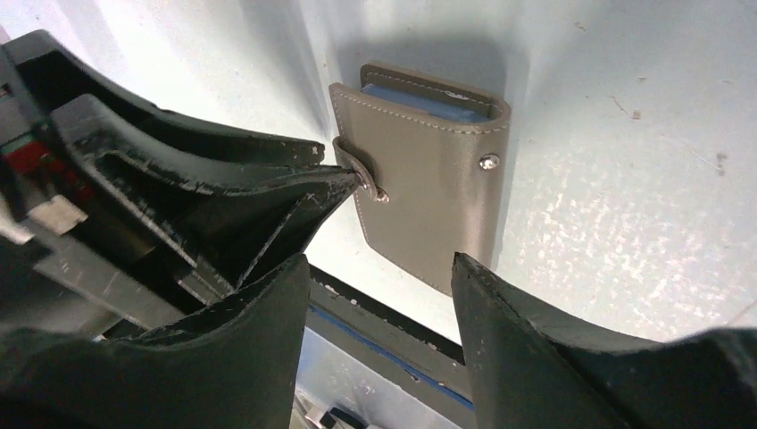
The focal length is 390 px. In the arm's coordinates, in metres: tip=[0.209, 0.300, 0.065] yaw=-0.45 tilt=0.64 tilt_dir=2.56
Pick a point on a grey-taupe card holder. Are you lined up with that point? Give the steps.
Grey-taupe card holder: at (424, 156)
Spot straight below the gripper: (428, 208)
Offset right in the picture ≈ -0.004 m
Offset up in the picture ≈ 0.028 m
Picture right, in the arm's axes = (cos(yaw), sin(yaw)) = (cos(-0.45), sin(-0.45)) = (0.900, -0.435)
Picture up, in the arm's axes = (-sin(yaw), cos(yaw)) = (0.435, 0.900)
Move = offset right × picture right + offset up × picture up = -0.004 × (0.900, -0.435) + 0.028 × (0.435, 0.900) = (0.009, 0.027) m
New position = tip + move = (0.209, 0.300) + (0.009, 0.027) = (0.218, 0.327) m
Distance to move = √(0.009² + 0.027²) = 0.028 m
Lined up (within 0.02 m)? 0.028 ≥ 0.02, so no
